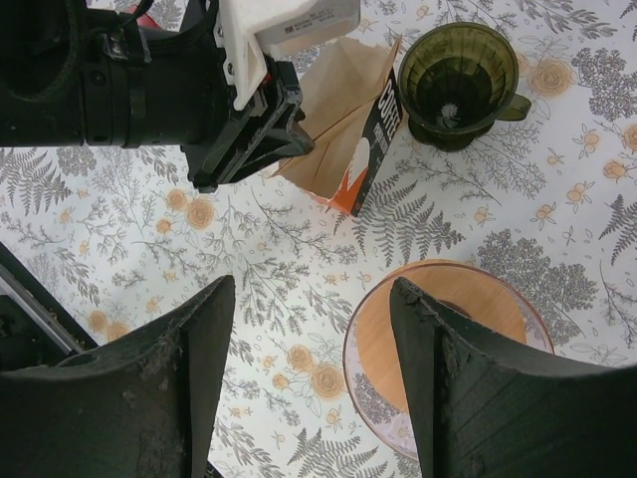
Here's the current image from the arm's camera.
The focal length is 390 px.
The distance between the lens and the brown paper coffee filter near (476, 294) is 283 mm.
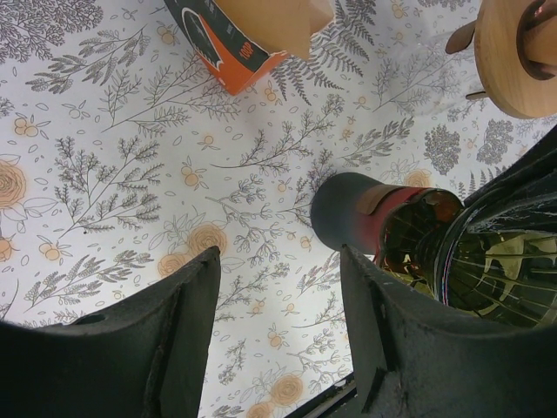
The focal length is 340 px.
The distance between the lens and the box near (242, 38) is 211 mm.
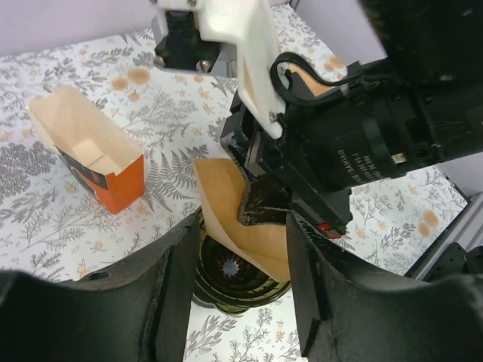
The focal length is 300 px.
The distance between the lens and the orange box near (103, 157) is 472 mm.
